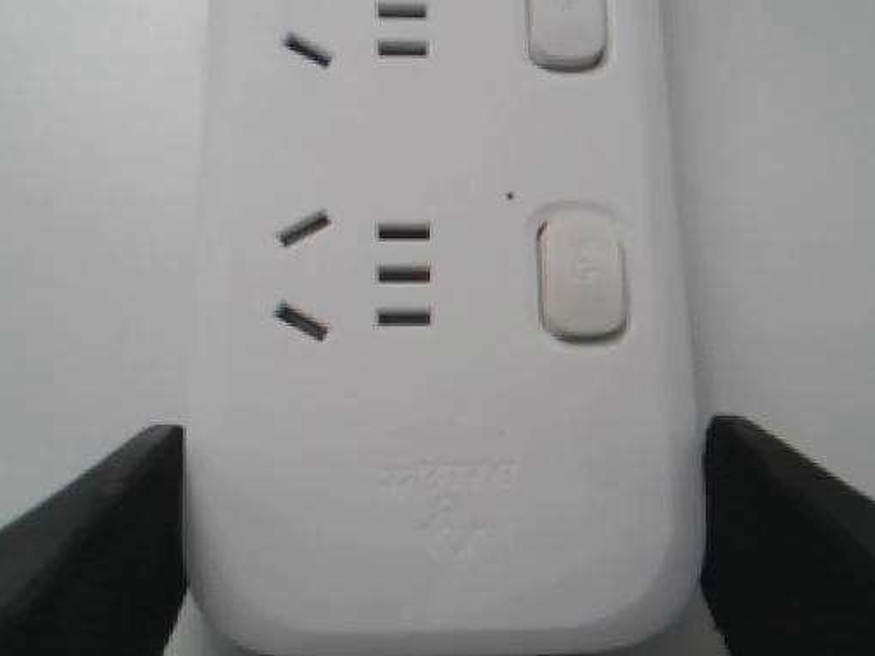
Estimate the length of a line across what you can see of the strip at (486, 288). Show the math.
Actual size ≈ 6.3 cm
Edges: (202, 288), (684, 288)
Size in pixels = 684 - 202 = 482 px
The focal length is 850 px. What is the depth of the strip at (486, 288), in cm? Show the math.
Distance from the camera = focal length · actual size / size in pixels = 850 · 6.3 / 482 = 11.1 cm
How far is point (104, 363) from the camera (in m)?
0.140
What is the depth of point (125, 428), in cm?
13.8
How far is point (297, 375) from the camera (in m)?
0.104
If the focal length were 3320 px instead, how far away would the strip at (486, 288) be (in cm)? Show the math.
Distance from the camera = focal length · actual size / size in pixels = 3320 · 6.3 / 482 = 43.4 cm
